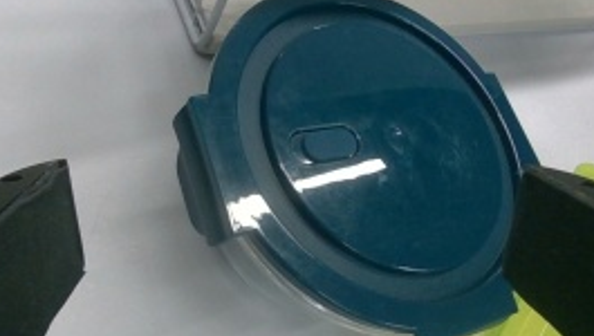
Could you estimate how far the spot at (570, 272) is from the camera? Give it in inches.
3 in
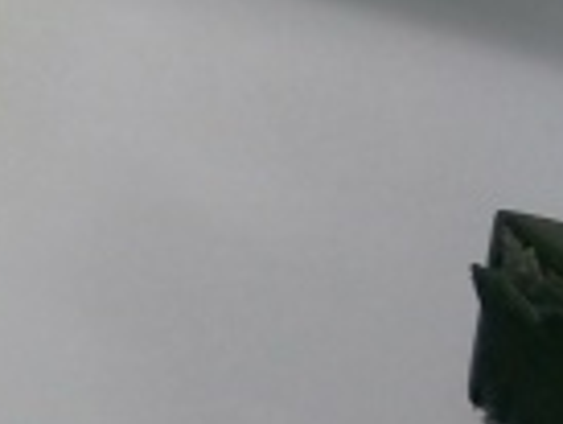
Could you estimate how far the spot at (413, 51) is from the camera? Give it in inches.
10 in
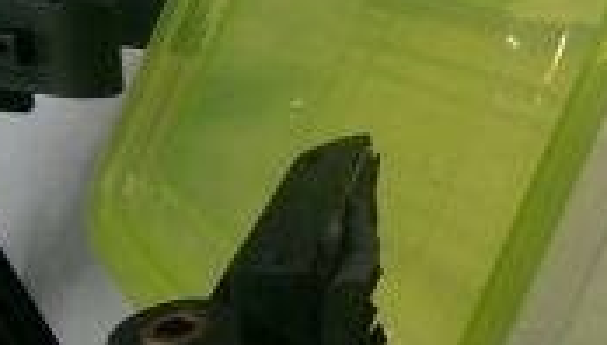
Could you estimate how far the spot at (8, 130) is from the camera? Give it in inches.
18 in
